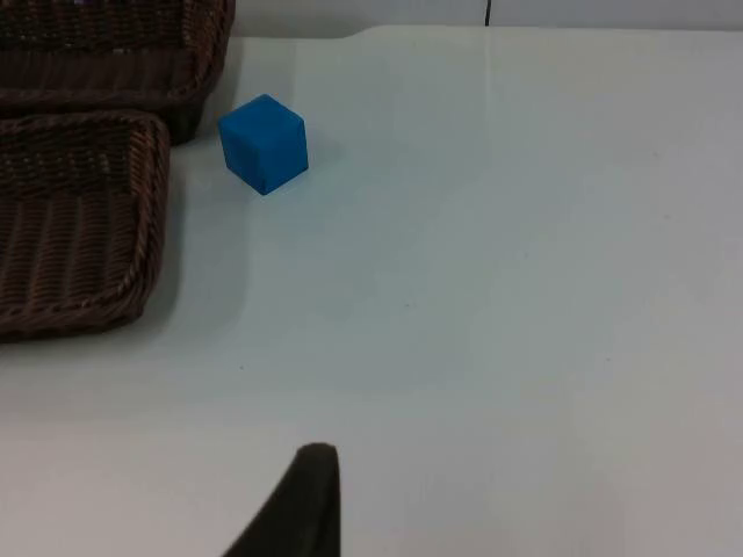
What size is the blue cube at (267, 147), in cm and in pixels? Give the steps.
Physical size: about 6.7 cm
Edges: (242, 105), (287, 180)
Apparent size = sqrt((287 - 242)^2 + (180 - 105)^2) = 87 px
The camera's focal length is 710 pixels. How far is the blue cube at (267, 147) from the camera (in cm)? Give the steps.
Depth = focal length * physical size / apparent size = 710 * 6.7 / 87 = 54.7 cm
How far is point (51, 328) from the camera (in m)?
0.458
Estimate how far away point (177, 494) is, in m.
0.408
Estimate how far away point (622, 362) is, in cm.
46.2
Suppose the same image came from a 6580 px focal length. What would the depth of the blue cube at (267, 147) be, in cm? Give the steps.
Depth = focal length * physical size / apparent size = 6580 * 6.7 / 87 = 506.7 cm
